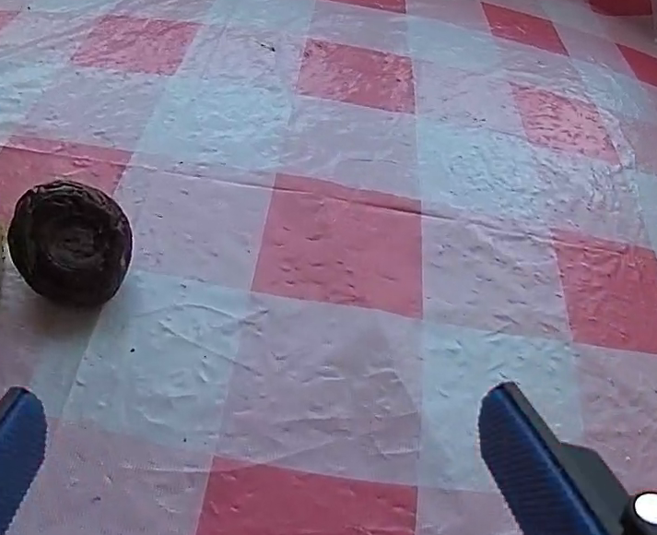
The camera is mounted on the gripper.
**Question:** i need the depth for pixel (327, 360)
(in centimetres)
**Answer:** Approximately 17.0cm

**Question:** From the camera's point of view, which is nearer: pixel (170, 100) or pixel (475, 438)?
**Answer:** Pixel (475, 438)

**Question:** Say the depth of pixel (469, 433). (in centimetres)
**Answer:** Approximately 16.2cm

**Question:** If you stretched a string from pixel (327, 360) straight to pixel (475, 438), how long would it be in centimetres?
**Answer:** Approximately 5.1cm

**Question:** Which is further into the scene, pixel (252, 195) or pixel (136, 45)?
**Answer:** Pixel (136, 45)

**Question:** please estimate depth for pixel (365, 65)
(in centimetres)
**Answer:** Approximately 27.8cm

